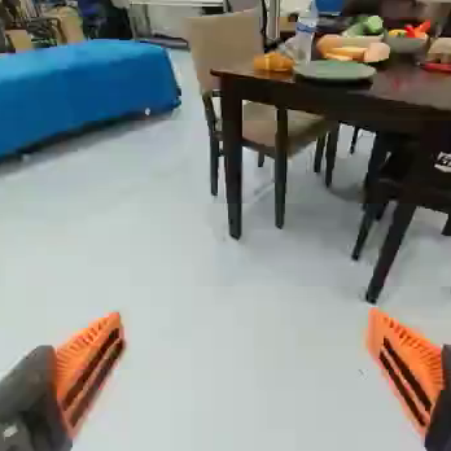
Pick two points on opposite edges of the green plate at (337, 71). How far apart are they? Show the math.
Physical size: about 24.6 cm
Edge pixels: (294, 71), (375, 71)
Size in pixels = 375 - 294 = 81 px
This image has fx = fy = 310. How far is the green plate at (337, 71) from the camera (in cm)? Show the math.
Distance from the camera = focal length * physical size / size in pixels = 310 * 24.6 / 81 = 94.1 cm
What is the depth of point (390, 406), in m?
0.923
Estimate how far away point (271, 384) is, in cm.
97.9
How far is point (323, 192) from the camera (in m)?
1.815
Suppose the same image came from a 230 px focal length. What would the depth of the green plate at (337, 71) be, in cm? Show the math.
Distance from the camera = focal length * physical size / size in pixels = 230 * 24.6 / 81 = 69.9 cm
